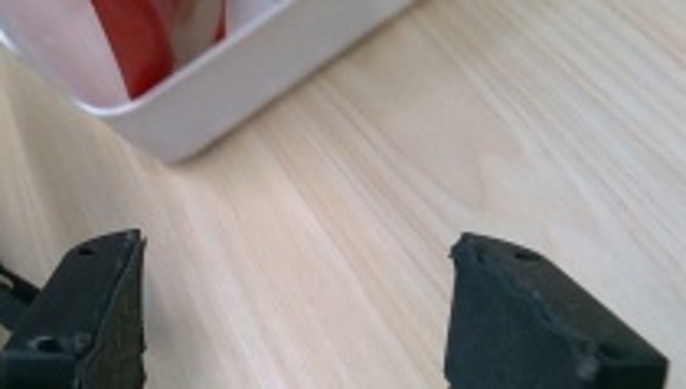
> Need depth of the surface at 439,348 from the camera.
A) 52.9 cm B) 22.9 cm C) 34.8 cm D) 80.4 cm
B
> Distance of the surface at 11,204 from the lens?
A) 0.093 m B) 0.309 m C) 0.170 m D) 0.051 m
B
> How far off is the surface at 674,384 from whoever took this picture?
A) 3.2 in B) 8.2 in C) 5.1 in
B
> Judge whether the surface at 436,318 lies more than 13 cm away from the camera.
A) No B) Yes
B
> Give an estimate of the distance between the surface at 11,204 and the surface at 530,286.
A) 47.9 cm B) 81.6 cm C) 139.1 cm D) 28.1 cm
D
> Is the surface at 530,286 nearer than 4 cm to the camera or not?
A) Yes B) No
B
